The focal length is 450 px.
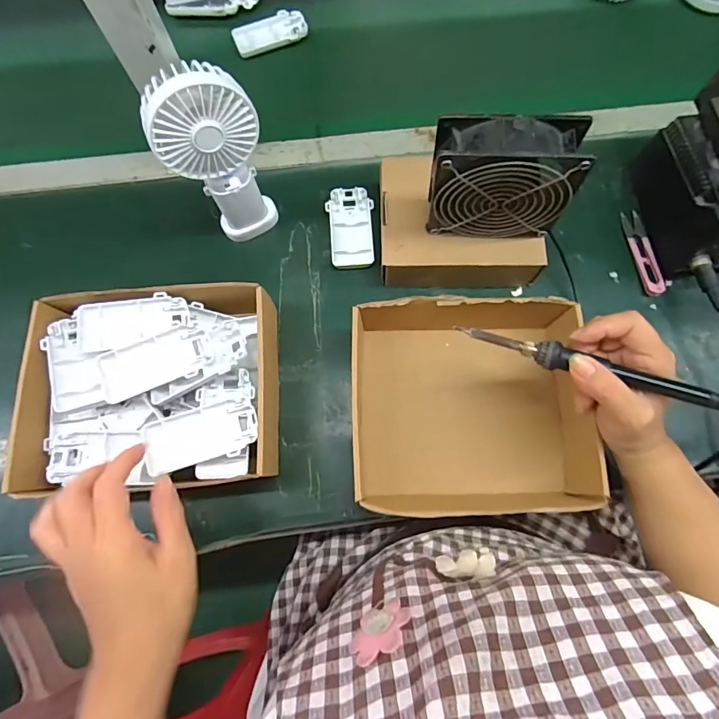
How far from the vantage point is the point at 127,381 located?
39.5 centimetres

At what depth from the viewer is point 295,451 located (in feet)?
1.462

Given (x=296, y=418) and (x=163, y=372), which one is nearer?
(x=163, y=372)

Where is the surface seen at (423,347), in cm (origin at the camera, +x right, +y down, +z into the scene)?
(6.7, -1.4, 46.2)

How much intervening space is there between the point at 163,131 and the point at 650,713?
46.1 cm

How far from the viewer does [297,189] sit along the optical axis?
1.676 ft

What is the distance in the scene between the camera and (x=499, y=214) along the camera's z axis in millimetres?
394

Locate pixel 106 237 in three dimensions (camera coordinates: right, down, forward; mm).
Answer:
(-281, -137, 500)

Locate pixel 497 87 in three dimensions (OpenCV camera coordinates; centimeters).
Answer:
(16.8, -33.3, 52.1)

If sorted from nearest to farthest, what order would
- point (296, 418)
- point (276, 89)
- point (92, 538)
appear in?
point (92, 538) < point (296, 418) < point (276, 89)

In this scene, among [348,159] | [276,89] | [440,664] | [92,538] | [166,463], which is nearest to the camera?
[440,664]

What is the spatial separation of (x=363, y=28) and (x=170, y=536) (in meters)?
0.622

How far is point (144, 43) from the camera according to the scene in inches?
14.30

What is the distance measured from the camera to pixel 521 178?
1.160ft

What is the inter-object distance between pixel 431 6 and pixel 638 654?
72.2 cm

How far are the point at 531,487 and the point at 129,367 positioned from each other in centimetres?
38.6

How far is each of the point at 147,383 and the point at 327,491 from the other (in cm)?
19.2

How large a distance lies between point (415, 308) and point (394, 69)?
361mm

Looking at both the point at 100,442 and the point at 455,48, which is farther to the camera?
the point at 455,48

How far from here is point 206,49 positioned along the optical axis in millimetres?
554

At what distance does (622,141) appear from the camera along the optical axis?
0.486 m

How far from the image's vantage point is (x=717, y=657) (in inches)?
8.76

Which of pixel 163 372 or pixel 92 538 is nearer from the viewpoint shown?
pixel 92 538
